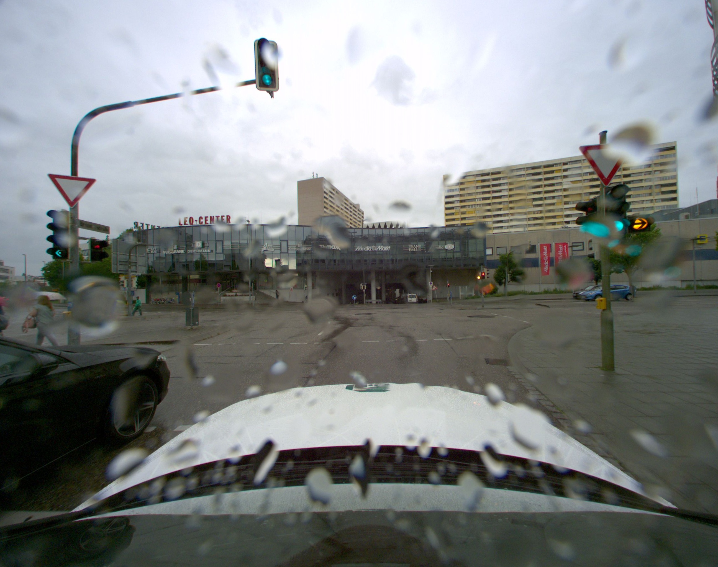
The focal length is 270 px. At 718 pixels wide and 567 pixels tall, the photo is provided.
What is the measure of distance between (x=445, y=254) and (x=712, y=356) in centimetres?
4160

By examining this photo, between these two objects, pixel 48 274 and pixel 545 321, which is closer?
pixel 545 321

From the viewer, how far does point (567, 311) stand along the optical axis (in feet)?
50.8

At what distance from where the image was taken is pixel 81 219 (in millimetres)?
6385

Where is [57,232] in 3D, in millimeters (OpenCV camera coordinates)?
(-6918, -1105, 6068)

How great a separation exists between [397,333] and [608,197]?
6353mm

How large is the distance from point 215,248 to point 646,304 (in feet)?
157

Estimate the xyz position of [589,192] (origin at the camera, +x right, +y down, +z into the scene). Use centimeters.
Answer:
(407, -159, 485)

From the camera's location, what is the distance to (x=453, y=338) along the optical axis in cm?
804

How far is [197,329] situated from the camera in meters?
10.6

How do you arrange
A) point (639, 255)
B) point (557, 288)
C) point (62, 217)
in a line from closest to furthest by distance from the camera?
point (62, 217), point (639, 255), point (557, 288)

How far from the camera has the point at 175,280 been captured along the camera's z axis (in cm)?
4807

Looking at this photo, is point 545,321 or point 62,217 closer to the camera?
point 62,217

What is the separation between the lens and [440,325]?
10.7 meters

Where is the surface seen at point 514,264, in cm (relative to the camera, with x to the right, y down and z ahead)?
(2416, -276, 4310)

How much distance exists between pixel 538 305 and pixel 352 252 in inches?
1376

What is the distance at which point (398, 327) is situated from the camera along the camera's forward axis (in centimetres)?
1081

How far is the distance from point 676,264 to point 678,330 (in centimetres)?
5297

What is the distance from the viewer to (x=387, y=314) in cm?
1712

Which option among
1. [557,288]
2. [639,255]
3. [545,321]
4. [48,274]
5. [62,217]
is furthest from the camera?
[48,274]

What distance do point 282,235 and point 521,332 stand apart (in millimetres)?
38373

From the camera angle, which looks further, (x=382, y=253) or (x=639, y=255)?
(x=382, y=253)

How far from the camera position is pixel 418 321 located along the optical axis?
12.6 metres
